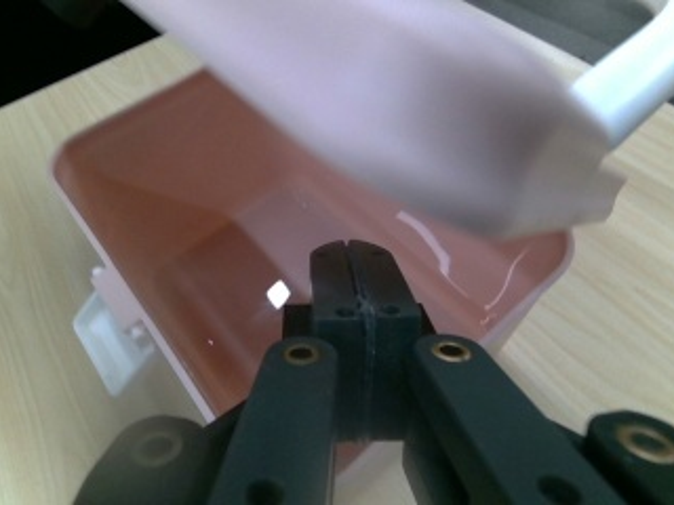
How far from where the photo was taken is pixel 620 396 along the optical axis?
274 mm

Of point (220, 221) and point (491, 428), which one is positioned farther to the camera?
point (220, 221)

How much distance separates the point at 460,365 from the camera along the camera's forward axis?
2.72 inches

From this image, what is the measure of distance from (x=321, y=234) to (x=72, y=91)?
33.3 cm

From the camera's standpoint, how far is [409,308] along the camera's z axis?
0.08 meters

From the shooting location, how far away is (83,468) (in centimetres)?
26.1

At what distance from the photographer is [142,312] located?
174mm

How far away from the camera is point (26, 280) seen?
1.097 feet

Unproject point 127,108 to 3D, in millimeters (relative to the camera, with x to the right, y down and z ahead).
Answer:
(-116, -80, 245)

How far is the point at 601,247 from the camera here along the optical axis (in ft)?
1.08

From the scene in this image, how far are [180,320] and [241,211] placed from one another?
0.10 meters

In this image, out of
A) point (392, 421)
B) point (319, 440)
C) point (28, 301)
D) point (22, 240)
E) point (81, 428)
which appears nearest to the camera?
point (319, 440)

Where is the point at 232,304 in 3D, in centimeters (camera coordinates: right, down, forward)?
(-7.2, 3.6, 31.3)

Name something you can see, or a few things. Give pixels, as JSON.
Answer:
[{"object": "raised lid", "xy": [367, 95]}]

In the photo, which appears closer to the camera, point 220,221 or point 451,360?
point 451,360

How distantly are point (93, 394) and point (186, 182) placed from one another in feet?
0.49

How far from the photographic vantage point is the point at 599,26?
1434mm

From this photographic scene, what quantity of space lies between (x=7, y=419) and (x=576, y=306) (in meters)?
0.37
